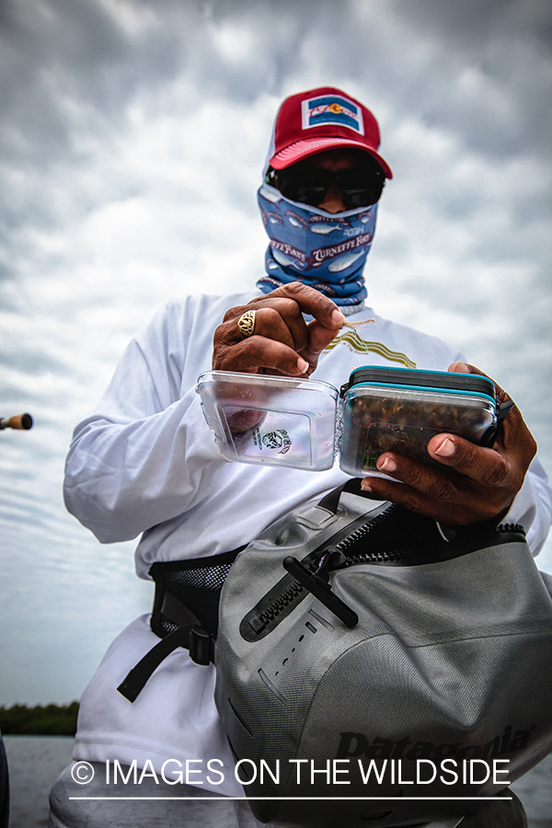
> Give an estimate of the overall length of the fly box at <345, 415>. Reply in plain English.
The actual length of the fly box at <345, 415> is close to 0.229m.
> Give me the depth of the sunglasses. Reply in plain English.
From where the picture was taken, the sunglasses is about 0.867m away.
> which one closer to camera, the red baseball cap or the fly box at <345, 415>? Reply in plain English.
Looking at the red baseball cap and the fly box at <345, 415>, the camera sits closer to the fly box.
> Report the point-to-point distance between the fly box at <345, 415> and the red baseball cap at <323, 127>. Reply in plain English.
The Euclidean distance from the fly box at <345, 415> to the red baseball cap at <323, 127> measures 0.574m.
